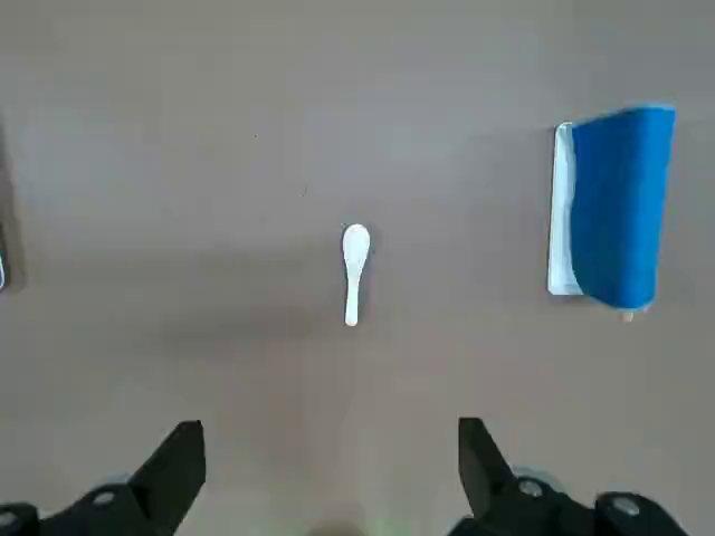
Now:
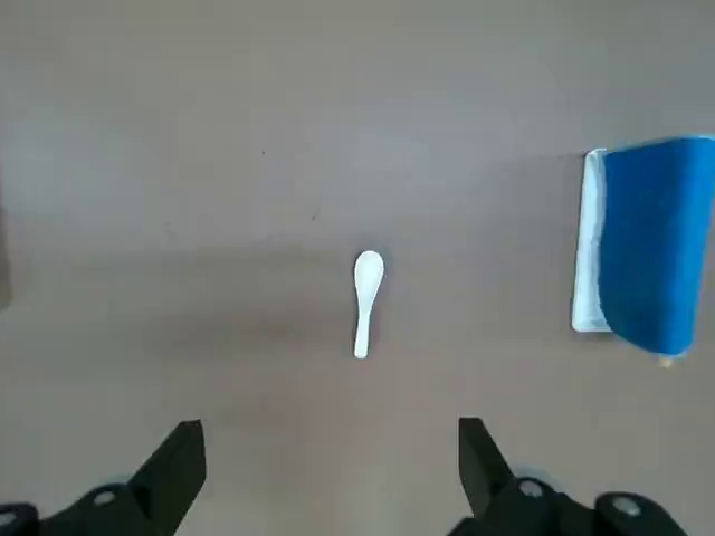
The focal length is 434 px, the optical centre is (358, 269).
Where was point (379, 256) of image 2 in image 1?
[366, 229]
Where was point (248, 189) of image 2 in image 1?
[241, 173]
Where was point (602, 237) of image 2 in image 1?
[572, 205]
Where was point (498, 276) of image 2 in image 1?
[477, 246]
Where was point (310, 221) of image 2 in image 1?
[299, 201]
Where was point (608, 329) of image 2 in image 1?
[580, 292]
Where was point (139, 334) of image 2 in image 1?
[145, 312]
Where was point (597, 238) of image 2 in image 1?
[568, 207]
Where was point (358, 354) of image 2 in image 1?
[348, 321]
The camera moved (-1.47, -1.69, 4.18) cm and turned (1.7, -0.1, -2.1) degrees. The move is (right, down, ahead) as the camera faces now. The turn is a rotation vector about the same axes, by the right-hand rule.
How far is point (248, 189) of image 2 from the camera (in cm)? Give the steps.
Same point in image 1: (241, 173)
Lens distortion: small
Without the rotation = (241, 173) rotated by (-1.7, 0.1, 2.1) degrees = (246, 182)
Parallax in y = 182 - 189 = -7 px, too small to triangulate
Depth ≈ 54.0 cm
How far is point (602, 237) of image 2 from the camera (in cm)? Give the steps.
Same point in image 1: (572, 205)
Lens distortion: small
Without the rotation = (572, 205) rotated by (-1.7, 0.1, 2.1) degrees = (574, 226)
Parallax in x = 574 - 602 = -28 px
Pixels from centre = 574 - 358 = 216 px
Depth = (focal length · move right - pixels from centre · move ahead) / parallax = (434 · (-1.47) - 216 · 4.18) / (-28) = (-637.98 - 902.88) / (-28) = -1540.86 / (-28) = 55.0 cm
